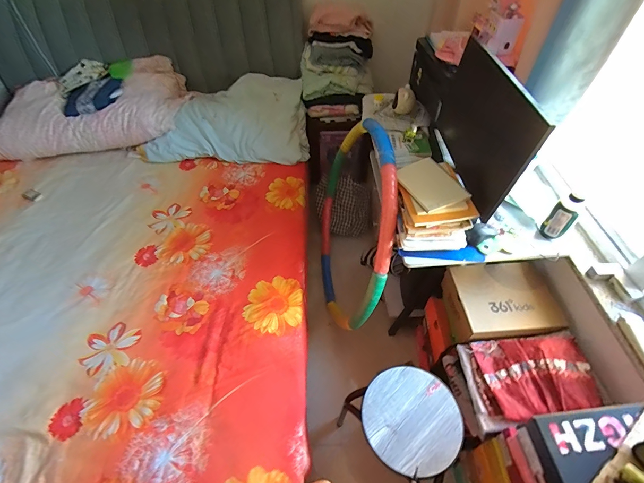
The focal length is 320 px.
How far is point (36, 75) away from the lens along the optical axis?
1.829 meters

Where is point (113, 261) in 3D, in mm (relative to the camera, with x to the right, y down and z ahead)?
(-859, 82, 1316)

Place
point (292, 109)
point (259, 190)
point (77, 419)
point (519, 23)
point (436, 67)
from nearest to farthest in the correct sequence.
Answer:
point (77, 419), point (519, 23), point (436, 67), point (259, 190), point (292, 109)

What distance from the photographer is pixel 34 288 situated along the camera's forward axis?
1210 millimetres

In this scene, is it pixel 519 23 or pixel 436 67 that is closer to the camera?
pixel 519 23

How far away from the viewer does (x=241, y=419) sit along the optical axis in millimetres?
893

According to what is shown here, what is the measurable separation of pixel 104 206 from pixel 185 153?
474mm

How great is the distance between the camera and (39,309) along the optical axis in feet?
3.805

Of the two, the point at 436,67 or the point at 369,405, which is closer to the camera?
the point at 369,405

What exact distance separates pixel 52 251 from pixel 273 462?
1.220 metres

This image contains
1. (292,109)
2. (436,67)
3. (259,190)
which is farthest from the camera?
(292,109)

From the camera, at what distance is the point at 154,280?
4.084 ft

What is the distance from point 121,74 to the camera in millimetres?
1922

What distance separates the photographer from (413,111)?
148.3 cm

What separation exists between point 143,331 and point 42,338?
342 mm

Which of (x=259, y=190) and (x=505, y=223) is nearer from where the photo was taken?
(x=505, y=223)

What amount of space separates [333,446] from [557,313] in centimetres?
94.8

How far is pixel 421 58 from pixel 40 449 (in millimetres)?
1887

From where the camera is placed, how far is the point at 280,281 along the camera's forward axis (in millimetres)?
1217

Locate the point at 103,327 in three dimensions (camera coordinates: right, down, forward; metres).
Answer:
(-0.764, 0.301, 1.114)

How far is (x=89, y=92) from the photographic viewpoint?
5.698 ft

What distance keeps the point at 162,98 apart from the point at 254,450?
173.9cm

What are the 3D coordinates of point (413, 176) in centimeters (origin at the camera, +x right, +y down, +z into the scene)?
(29.1, -20.7, 101.9)
